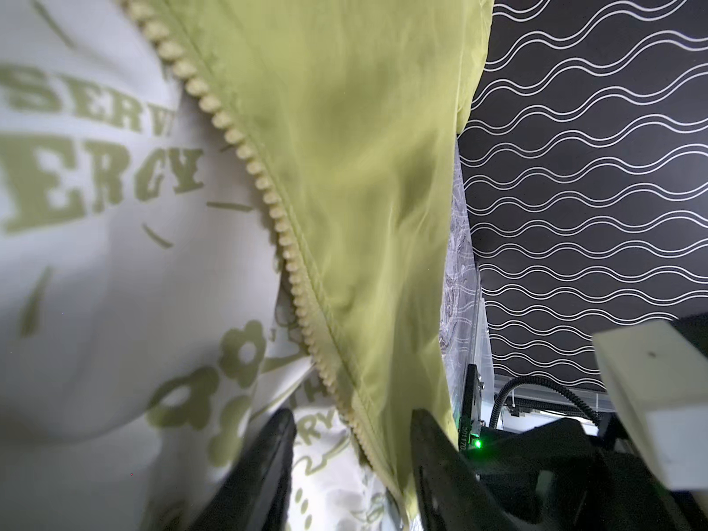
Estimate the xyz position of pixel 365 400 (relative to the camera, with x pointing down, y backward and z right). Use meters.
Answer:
(0.048, -0.115, 0.004)

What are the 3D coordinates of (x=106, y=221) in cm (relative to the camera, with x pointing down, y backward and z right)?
(-0.7, -5.2, -4.4)

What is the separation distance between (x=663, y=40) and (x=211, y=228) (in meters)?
0.50

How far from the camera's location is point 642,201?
0.40m

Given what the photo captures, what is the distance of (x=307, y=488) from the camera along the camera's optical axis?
0.10 meters

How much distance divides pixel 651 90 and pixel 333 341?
484 millimetres

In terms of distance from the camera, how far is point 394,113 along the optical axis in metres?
0.13

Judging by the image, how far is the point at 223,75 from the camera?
0.217 feet

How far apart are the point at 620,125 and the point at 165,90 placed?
50.8 centimetres

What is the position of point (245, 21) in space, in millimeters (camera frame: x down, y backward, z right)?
(-58, -72, -27)

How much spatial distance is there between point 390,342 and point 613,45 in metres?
0.44

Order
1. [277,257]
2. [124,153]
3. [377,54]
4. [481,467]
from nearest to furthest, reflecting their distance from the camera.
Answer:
[124,153]
[277,257]
[377,54]
[481,467]

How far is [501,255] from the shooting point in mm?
524

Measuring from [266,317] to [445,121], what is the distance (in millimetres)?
157

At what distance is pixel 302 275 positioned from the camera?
86 mm

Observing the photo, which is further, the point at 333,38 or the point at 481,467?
the point at 481,467

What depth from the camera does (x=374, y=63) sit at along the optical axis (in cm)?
11.8

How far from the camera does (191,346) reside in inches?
2.53

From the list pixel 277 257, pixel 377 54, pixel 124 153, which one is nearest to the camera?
pixel 124 153

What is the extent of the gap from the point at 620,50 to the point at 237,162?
478mm

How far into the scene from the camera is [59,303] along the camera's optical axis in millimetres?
47

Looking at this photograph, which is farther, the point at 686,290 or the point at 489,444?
the point at 686,290
